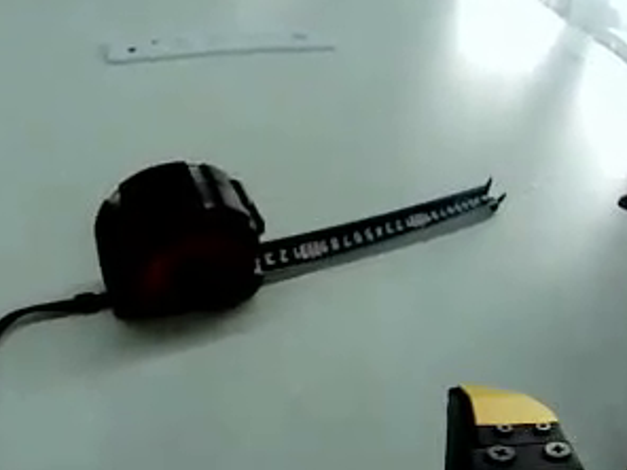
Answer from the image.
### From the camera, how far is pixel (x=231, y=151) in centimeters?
36.3

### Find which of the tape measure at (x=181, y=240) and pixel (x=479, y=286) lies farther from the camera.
pixel (x=479, y=286)

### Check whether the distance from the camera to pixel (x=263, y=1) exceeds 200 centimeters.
No

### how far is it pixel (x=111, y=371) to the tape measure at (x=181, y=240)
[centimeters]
8.6

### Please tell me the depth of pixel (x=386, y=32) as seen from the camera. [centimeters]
67.2

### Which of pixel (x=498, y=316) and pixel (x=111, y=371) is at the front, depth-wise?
pixel (x=111, y=371)

